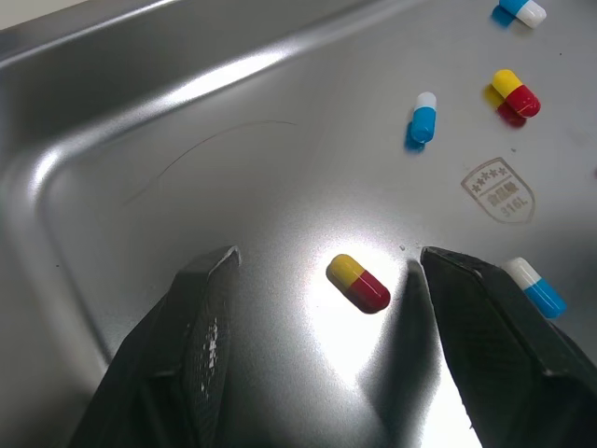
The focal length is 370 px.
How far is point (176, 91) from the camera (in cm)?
11.9
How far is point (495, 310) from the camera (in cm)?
7.1
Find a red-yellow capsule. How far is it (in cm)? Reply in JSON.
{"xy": [361, 288], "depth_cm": 10.0}
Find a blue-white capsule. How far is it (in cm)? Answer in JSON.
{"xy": [537, 289], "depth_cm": 10.1}
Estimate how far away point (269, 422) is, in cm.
8.9
